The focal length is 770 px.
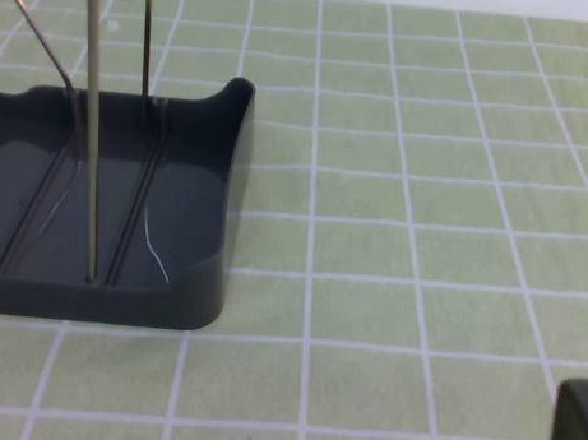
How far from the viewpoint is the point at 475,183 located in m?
0.437

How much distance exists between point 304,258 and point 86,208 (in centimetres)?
11.4

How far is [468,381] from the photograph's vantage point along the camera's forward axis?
329 mm

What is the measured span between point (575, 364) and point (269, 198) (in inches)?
6.75

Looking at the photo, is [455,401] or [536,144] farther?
[536,144]

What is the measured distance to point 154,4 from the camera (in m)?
0.562

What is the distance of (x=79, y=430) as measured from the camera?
0.296 meters

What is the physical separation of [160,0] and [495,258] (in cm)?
32.0

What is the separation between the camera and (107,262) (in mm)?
364

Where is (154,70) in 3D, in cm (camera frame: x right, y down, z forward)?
(-8.8, -9.5, 49.5)

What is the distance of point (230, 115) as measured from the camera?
1.369 ft

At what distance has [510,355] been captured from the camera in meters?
0.342

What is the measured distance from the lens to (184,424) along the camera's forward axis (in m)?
0.302

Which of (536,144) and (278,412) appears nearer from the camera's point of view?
(278,412)

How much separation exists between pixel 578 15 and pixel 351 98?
230mm

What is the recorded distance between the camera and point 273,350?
333mm

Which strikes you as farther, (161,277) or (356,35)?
(356,35)

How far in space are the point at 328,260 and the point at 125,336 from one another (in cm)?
10.4

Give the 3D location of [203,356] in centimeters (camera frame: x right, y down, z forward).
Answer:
(-3.8, 5.8, 32.7)

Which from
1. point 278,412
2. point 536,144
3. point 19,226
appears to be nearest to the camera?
point 278,412

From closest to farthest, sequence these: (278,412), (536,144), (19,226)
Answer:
(278,412) < (19,226) < (536,144)

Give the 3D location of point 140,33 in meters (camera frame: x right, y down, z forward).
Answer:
(-0.103, -0.125, 0.527)

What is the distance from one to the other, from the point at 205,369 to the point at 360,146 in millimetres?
186
